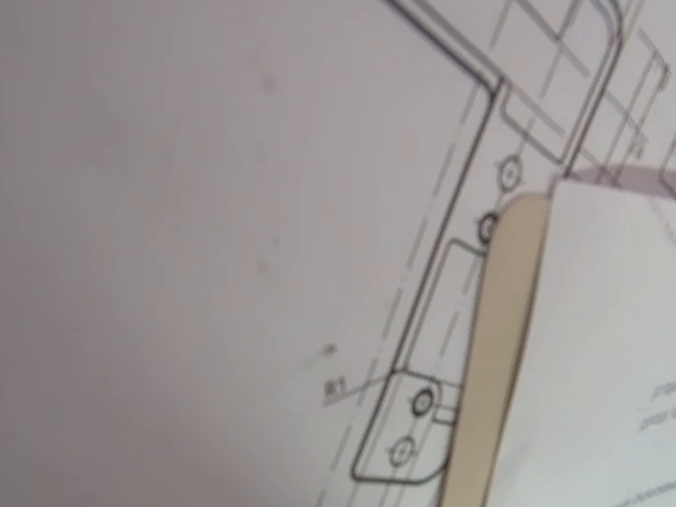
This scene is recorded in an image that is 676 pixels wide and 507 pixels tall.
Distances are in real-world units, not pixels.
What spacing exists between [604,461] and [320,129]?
0.253ft

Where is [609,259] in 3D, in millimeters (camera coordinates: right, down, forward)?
(40, 1, 82)

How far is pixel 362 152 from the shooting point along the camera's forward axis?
0.058m

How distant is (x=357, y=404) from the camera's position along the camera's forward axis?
64 millimetres

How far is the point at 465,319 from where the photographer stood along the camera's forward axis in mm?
71

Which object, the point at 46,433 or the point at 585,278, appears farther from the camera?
the point at 585,278

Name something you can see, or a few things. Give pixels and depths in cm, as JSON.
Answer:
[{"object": "drawing sheet", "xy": [493, 58], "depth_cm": 6.4}]

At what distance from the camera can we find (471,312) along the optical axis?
7.2 centimetres

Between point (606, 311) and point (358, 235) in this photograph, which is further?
point (606, 311)

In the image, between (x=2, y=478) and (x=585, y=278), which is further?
(x=585, y=278)

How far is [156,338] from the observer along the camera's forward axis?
0.166 ft

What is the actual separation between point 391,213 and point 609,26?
0.036 metres

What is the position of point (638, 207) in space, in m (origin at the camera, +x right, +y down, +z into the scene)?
(0.044, -0.006, 0.083)

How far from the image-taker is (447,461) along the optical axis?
75mm

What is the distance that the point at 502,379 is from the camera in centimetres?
7.7

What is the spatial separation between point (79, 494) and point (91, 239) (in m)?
0.020

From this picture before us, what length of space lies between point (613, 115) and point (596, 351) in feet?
0.106

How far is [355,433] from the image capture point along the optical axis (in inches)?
2.57
